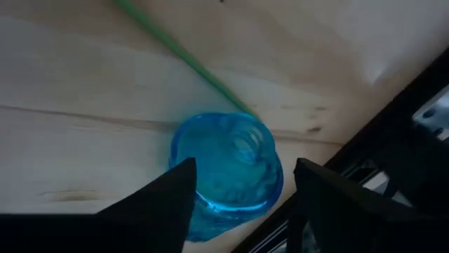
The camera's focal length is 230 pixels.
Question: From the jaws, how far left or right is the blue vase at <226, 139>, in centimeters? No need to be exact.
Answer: 1 cm left.

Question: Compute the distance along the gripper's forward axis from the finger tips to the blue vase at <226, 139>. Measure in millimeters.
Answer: 28 mm.

